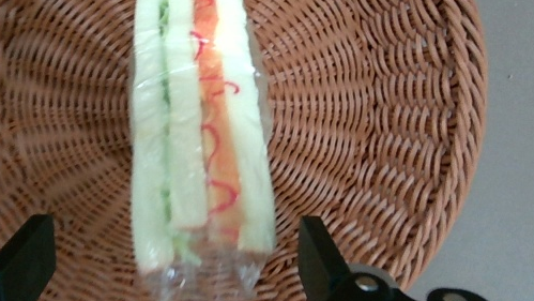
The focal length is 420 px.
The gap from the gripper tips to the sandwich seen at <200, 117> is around 4.4 centimetres.
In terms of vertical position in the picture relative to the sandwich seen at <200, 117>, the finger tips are further down.
